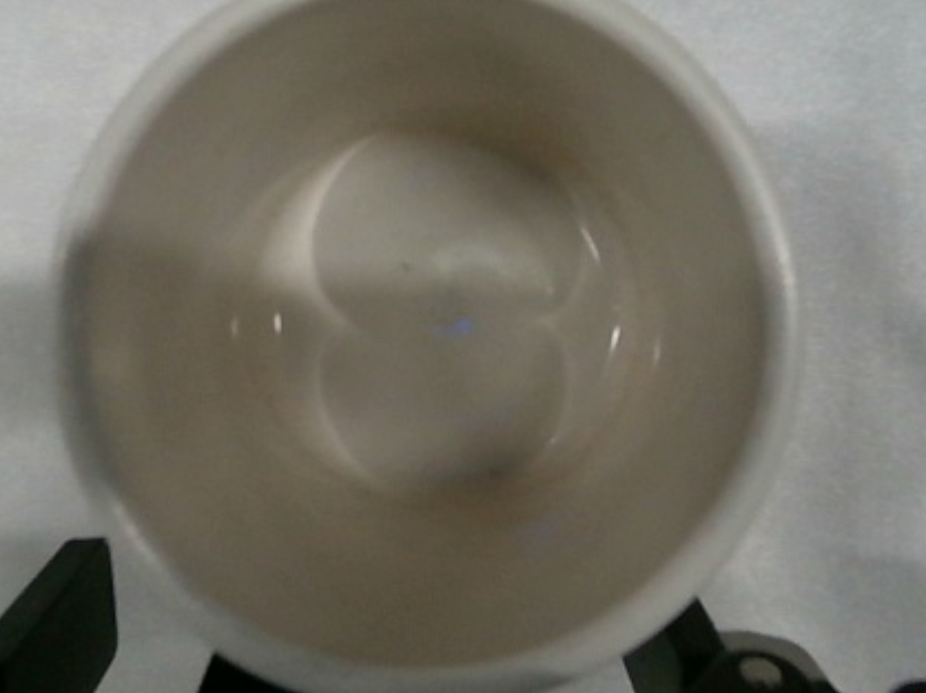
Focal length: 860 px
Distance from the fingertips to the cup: 5.0 cm.
